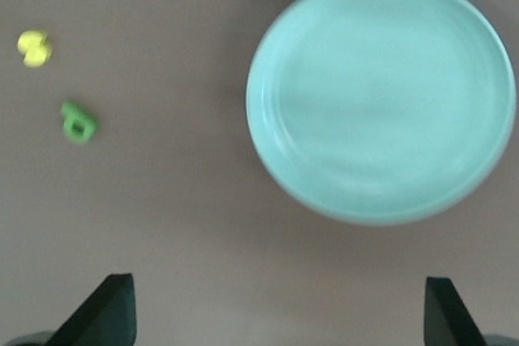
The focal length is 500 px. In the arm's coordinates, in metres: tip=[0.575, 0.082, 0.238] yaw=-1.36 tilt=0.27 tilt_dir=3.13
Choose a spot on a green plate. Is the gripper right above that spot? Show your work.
Green plate: pixel (381, 96)
Spot straight below the gripper: (318, 75)
Offset right in the image ≈ 0.048 m
Offset up in the image ≈ -0.018 m
Image right, in the arm's axes = (cos(yaw), sin(yaw)) = (cos(-1.36), sin(-1.36)) = (0.209, -0.978)
Image up, in the arm's axes = (-sin(yaw), cos(yaw)) = (0.978, 0.209)
Move = offset right × image right + offset up × image up = 0.048 × (0.209, -0.978) + (-0.018) × (0.978, 0.209) = (-0.008, -0.051) m
New position = tip + move = (0.575, 0.082) + (-0.008, -0.051) = (0.567, 0.031) m
Length of the move = √((-0.008)² + (-0.051)²) = 0.052 m
Lined up (within 0.02 m)? 0.052 ≥ 0.02, so no
